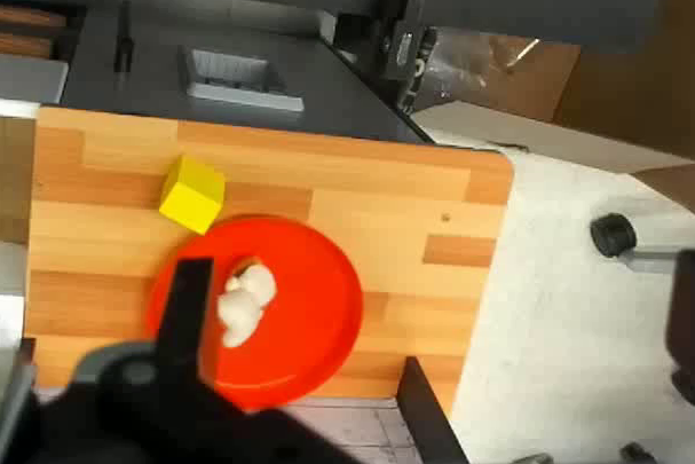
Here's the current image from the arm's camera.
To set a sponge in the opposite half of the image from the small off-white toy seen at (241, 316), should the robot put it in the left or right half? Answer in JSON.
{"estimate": "right"}
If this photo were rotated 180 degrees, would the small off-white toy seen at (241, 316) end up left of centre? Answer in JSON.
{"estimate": "no"}
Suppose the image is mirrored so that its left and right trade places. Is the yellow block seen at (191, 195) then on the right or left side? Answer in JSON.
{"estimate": "right"}
